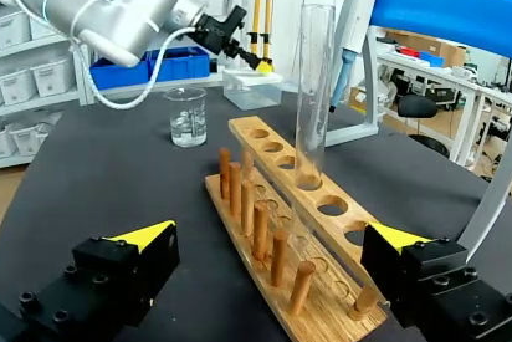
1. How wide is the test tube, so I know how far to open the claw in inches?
0.8in.
